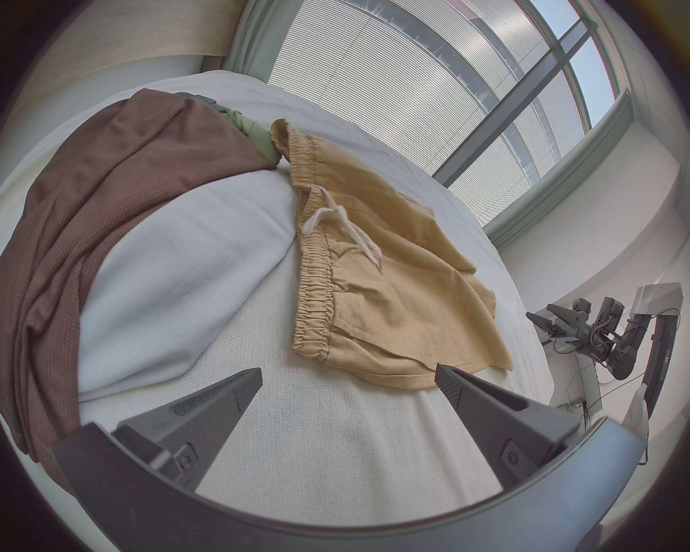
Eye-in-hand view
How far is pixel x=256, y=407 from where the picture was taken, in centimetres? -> 10.1
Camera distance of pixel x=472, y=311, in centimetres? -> 28.3
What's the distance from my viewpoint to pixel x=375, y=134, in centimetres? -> 101.8
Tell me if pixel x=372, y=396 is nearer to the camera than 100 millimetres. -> no
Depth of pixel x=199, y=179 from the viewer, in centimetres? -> 12.0
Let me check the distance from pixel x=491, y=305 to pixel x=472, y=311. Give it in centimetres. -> 14.2
